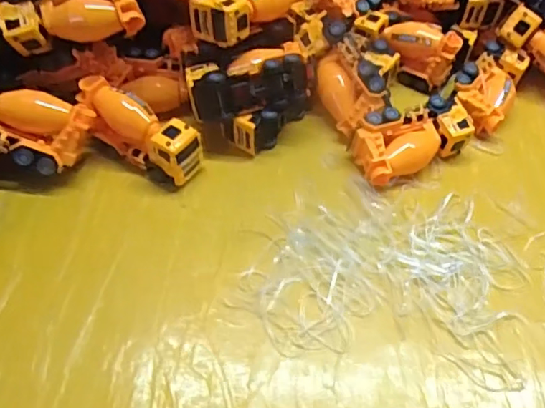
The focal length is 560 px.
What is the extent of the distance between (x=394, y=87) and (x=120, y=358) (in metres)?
0.35

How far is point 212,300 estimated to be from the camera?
0.39m

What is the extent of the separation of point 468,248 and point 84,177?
31.1cm

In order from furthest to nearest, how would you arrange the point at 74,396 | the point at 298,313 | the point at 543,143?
1. the point at 543,143
2. the point at 298,313
3. the point at 74,396

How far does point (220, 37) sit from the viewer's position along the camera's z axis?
0.44m

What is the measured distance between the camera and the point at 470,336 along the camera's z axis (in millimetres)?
379

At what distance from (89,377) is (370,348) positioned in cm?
18.1

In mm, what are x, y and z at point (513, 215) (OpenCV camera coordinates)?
(198, 10, 450)

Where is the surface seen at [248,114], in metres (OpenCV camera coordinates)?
(-0.020, -0.074, 0.461)

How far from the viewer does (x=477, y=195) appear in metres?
0.47

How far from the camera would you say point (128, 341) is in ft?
1.21

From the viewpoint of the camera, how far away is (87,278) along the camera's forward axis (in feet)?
1.31

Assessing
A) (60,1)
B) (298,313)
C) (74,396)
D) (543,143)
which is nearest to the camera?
(74,396)

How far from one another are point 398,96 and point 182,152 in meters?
0.22

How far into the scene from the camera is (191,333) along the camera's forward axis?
0.37m

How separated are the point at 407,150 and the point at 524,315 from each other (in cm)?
15.4

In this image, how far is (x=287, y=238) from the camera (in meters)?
0.42

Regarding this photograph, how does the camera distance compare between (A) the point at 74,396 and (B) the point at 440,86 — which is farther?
(B) the point at 440,86

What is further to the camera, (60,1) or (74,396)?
(60,1)

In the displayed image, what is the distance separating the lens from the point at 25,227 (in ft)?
1.41

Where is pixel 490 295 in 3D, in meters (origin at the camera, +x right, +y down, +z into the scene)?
(0.157, 0.067, 0.398)

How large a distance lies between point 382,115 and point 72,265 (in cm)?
27.0

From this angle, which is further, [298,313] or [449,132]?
[449,132]
